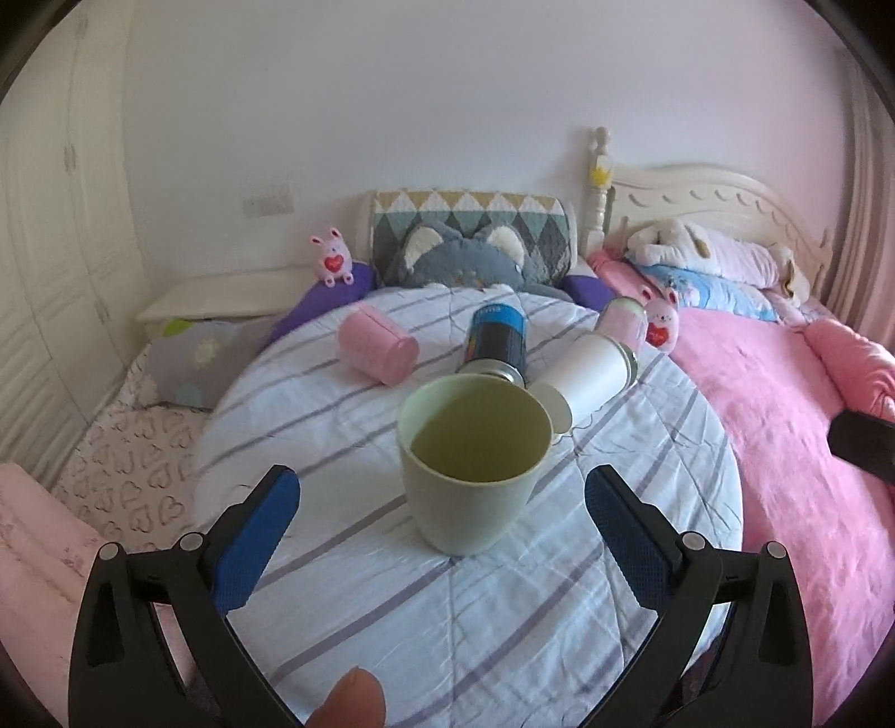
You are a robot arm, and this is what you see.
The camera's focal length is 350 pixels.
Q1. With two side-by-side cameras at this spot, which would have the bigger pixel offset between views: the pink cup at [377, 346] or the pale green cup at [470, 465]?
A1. the pale green cup

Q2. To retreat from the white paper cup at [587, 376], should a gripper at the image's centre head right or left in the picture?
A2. left

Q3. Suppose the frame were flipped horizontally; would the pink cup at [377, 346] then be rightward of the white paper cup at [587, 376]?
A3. yes

